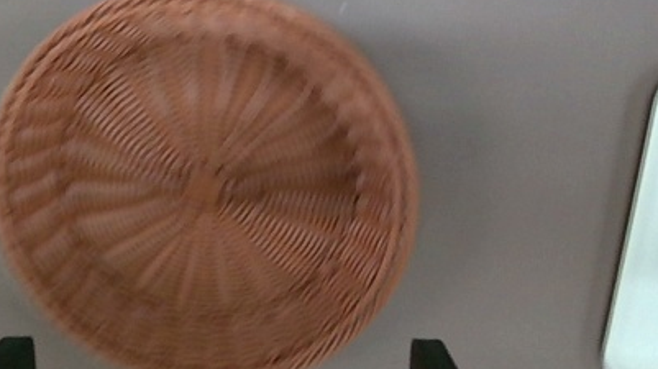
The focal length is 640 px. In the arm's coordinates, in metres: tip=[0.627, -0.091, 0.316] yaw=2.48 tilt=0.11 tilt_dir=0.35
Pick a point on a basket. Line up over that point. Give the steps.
Basket: at (202, 169)
Spot straight below the gripper: (278, 111)
Offset right in the image ≈ -0.057 m
Offset up in the image ≈ -0.046 m
Image right, in the arm's axes = (cos(yaw), sin(yaw)) = (cos(2.48), sin(2.48)) = (-0.789, 0.614)
Image up, in the arm's axes = (-sin(yaw), cos(yaw)) = (-0.614, -0.789)
Move = offset right * image right + offset up * image up = -0.057 * (-0.789, 0.614) + (-0.046) * (-0.614, -0.789) = (0.073, 0.001) m
Goal = tip + move = (0.627, -0.091) + (0.073, 0.001) = (0.700, -0.090) m
Distance to move = sqrt(0.073^2 + 0.001^2) = 0.073 m
Already lined up (within 0.02 m)? 0.073 >= 0.02, so no
